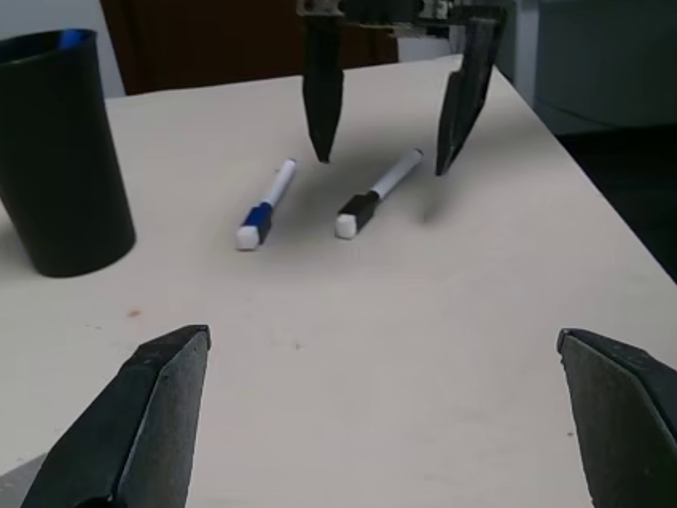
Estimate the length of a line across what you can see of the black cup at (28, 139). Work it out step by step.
Real span ≈ 13.1 cm
Edge pixels: (9, 40), (56, 276)
Apparent span = sqrt((56 - 9)^2 + (276 - 40)^2) = 241 px
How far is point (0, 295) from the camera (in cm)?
33.6
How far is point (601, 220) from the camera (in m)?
0.320
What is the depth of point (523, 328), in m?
0.257
